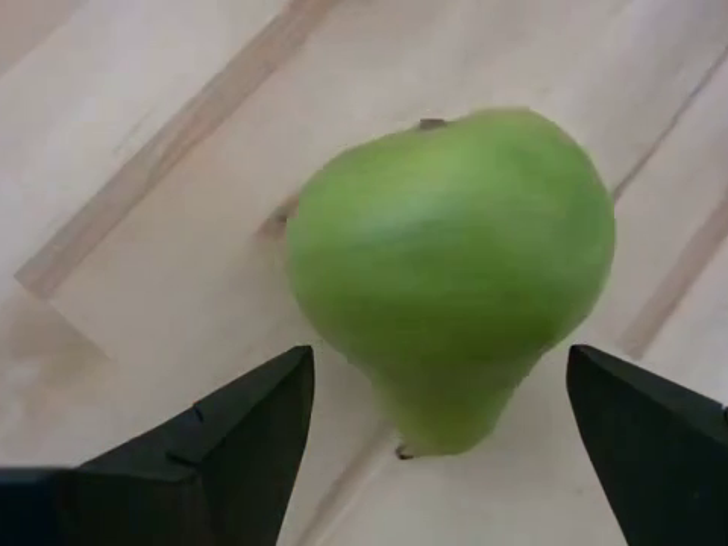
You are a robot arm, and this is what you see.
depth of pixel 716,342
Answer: ~0.173 m
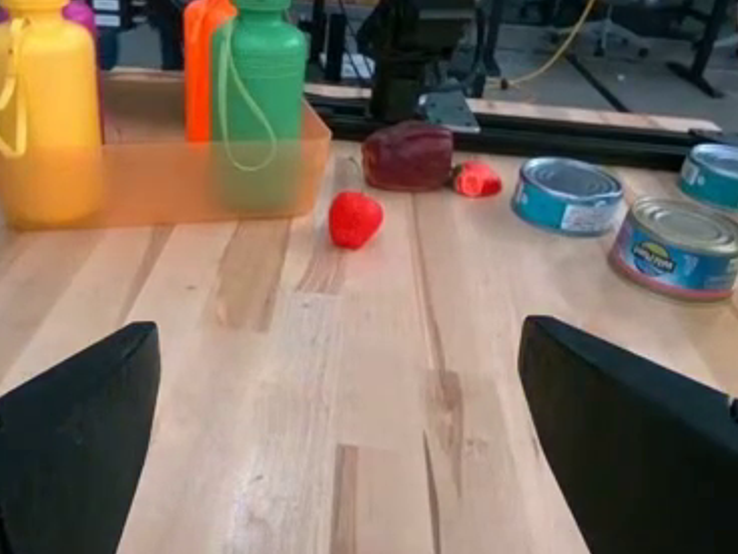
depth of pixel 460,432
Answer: ~0.343 m
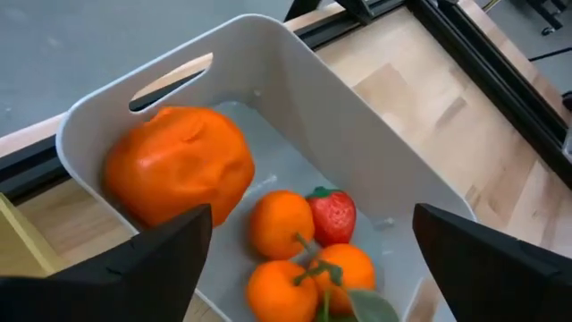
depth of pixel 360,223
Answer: ~0.235 m
